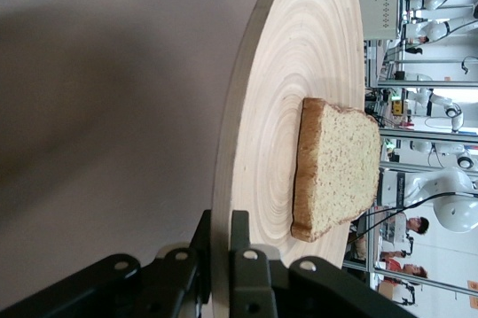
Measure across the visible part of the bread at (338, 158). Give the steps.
Physical span ≈ 10.8 cm
Edge pixels: (330, 229), (344, 107)
Span in pixels = sqrt((344 - 330)^2 + (229 - 107)^2) = 123 px
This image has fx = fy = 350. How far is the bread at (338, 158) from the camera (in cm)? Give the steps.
Depth = focal length * physical span / span in pixels = 350 * 10.8 / 123 = 30.7 cm
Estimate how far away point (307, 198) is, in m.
0.272
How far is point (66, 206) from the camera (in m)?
0.238
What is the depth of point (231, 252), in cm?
12.3
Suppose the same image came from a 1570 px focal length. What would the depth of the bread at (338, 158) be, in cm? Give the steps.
Depth = focal length * physical span / span in pixels = 1570 * 10.8 / 123 = 137.9 cm
